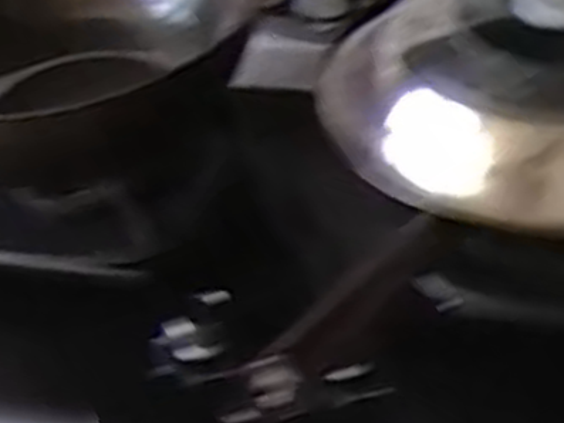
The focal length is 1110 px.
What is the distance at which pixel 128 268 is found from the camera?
88.6 cm

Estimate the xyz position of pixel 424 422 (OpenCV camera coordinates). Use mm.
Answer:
(100, 148, 785)

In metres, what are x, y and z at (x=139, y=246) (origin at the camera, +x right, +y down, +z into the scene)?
(-0.111, 0.027, 0.873)

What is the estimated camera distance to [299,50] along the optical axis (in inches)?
45.11

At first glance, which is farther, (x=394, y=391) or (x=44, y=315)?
(x=44, y=315)

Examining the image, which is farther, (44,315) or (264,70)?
(264,70)

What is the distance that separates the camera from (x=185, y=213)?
90.5 centimetres

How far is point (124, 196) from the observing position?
0.91 meters

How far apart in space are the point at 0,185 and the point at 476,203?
1.312 ft

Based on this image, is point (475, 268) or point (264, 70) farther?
point (264, 70)

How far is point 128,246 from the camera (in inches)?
34.44

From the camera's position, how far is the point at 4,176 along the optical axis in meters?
0.88

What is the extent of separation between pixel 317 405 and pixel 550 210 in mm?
214

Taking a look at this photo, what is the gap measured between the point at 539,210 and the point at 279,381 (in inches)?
9.13

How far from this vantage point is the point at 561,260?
776mm

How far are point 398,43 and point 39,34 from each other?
15.23 inches

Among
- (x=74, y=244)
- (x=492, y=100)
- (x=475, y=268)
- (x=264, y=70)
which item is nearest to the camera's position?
(x=492, y=100)

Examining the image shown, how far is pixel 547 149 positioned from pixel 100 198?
15.54 inches

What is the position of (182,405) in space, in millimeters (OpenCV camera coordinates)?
(-73, 142, 829)

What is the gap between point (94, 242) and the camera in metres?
0.88

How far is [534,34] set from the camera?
2.324 feet

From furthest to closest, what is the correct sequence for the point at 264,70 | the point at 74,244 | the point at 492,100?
the point at 264,70 > the point at 74,244 > the point at 492,100

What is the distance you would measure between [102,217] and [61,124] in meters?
0.09
